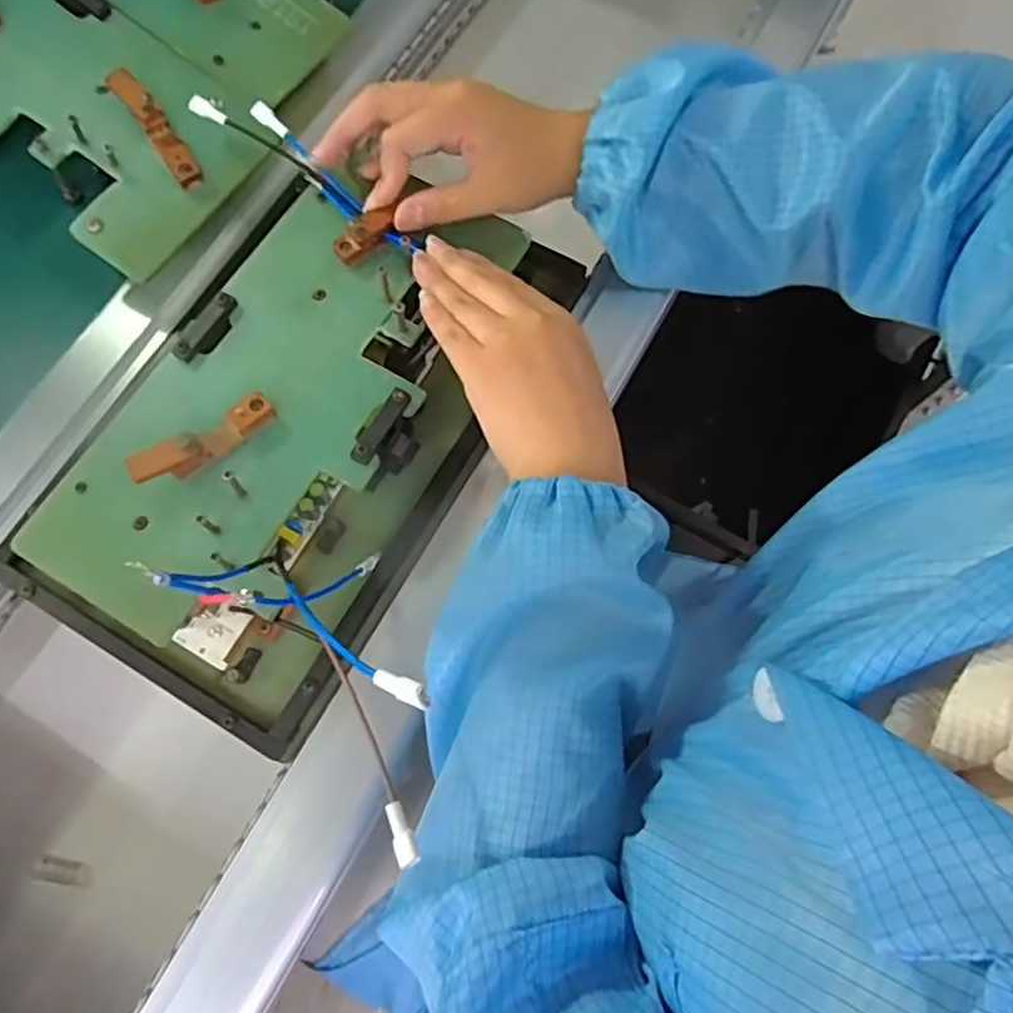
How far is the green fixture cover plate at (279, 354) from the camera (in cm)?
36.9
